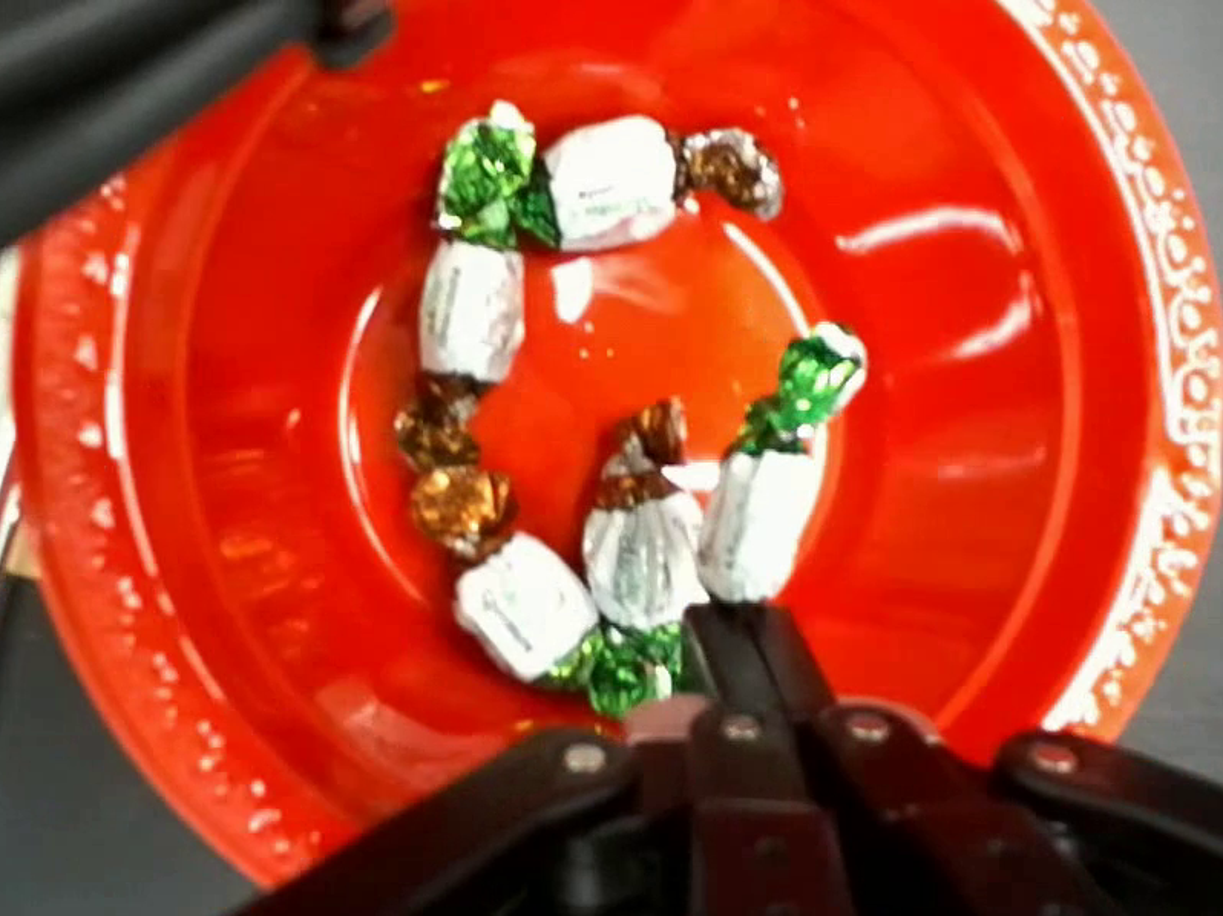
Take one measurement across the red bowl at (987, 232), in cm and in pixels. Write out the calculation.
Actual size ≈ 17.9 cm
Edges: (26, 494), (1215, 291)
Size in the image = √((1215 − 26)² + (494 − 291)²) = 1206 px
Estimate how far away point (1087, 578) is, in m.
0.183
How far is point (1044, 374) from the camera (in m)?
0.191
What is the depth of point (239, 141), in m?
0.150
